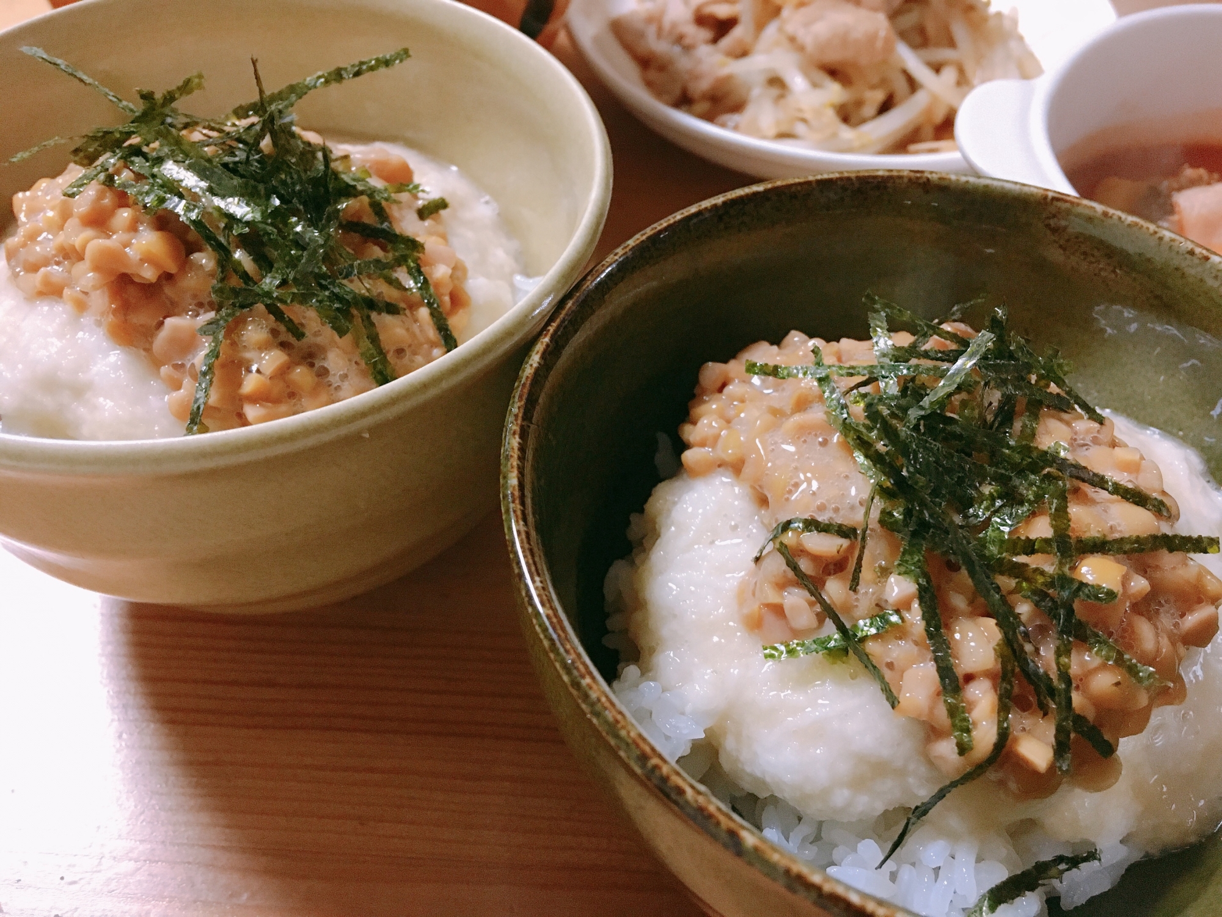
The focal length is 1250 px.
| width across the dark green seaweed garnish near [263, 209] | 8.7 centimetres |
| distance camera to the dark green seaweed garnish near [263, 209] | 24.8 centimetres |
